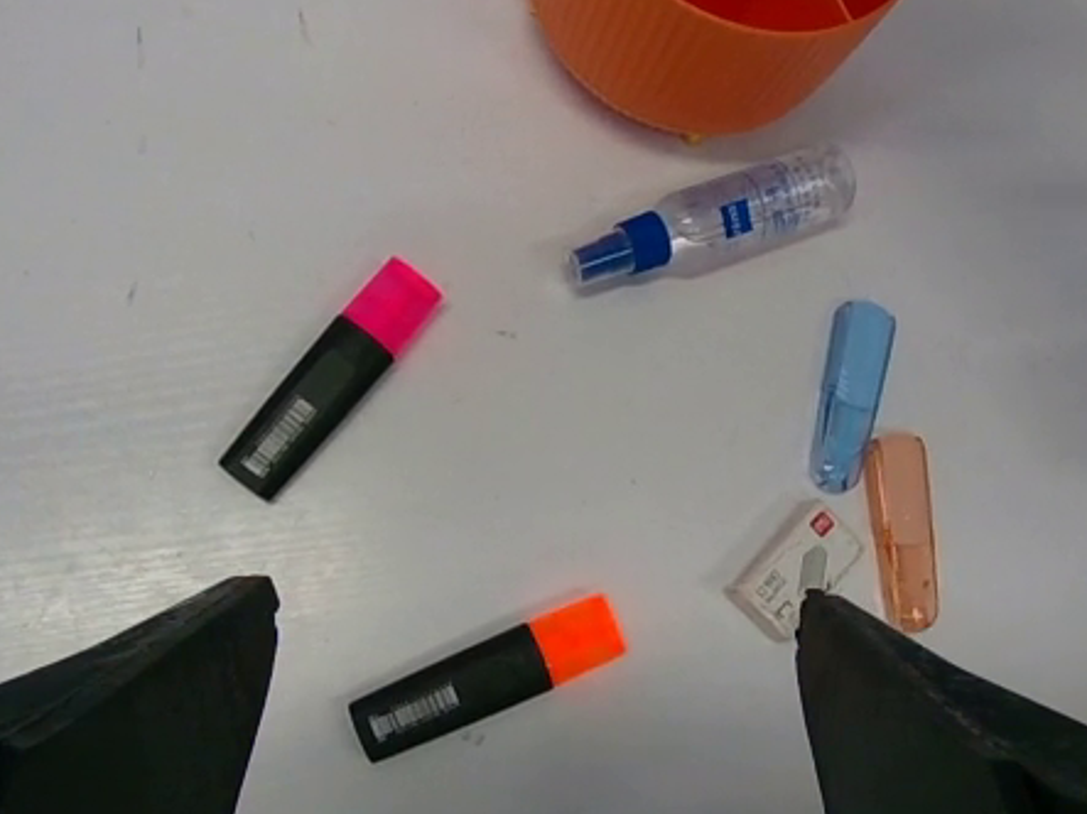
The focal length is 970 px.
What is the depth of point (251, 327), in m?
0.37
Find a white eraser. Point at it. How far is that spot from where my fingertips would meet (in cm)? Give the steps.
Where the fingertips would meet: pixel (529, 608), depth ≈ 14.9 cm
White eraser: pixel (810, 552), depth ≈ 39.2 cm
Ahead = object depth − fingertip depth = 39.2 − 14.9 = 24.3 cm
Right of the fingertips ≈ 10.4 cm
Down from the fingertips ≈ 0.5 cm
Straight-line distance = √(ahead² + right² + down²) = √(24.3² + 10.4² + 0.5²) = 26.4 cm
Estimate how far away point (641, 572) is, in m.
0.39
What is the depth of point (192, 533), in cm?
35.4
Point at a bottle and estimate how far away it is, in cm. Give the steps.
Position in the image: (742, 214)
Edges: (697, 184), (725, 263)
Size in the image = √((725 − 697)² + (263 − 184)²) = 84 px
True size ≈ 3.4 cm
Depth = focal length × true size ÷ size in the image = 970 × 3.4 ÷ 84 = 39.3 cm
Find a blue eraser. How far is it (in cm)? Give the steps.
Position in the image: (860, 329)
Edges: (835, 490), (868, 302)
Size in the image = √((868 − 835)² + (490 − 302)²) = 191 px
True size ≈ 8.4 cm
Depth = focal length × true size ÷ size in the image = 970 × 8.4 ÷ 191 = 42.7 cm
